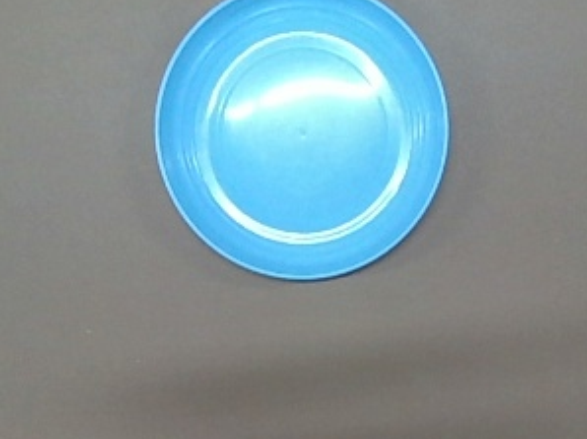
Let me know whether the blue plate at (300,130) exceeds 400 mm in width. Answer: no
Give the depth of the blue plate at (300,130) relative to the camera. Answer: It's about 532 mm away.
